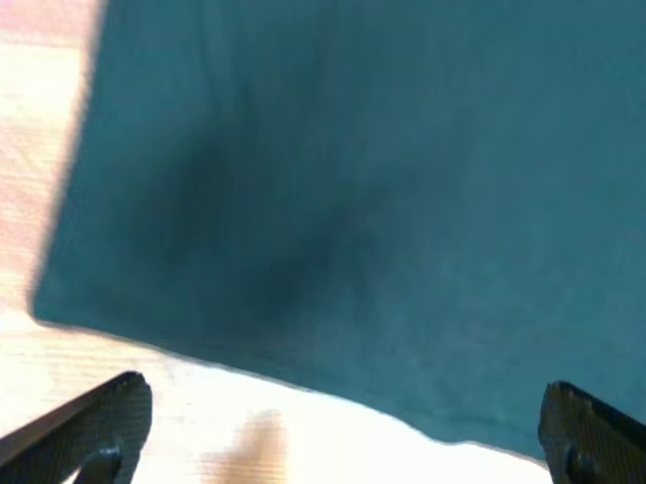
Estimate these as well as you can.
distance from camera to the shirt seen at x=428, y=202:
27.8 centimetres
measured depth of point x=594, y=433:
7.4 centimetres
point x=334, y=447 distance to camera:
33.7 centimetres
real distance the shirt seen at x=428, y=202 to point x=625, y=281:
15.3 centimetres
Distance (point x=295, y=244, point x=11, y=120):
18.3 centimetres
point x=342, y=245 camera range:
28.7 centimetres
